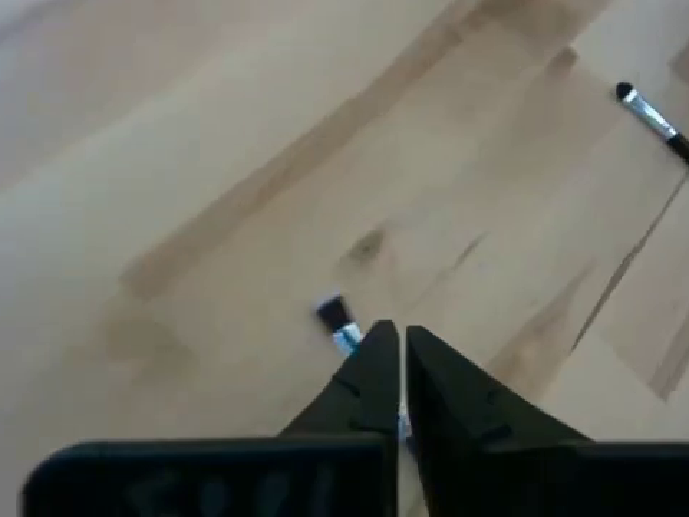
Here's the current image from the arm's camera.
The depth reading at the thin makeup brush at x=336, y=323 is 15.9cm.
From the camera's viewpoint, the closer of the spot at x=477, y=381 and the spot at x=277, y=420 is the spot at x=477, y=381.
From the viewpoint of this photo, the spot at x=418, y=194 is 18.1cm away.
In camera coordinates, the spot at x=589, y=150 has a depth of 20.8cm.
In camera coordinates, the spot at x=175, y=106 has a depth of 17.0cm.
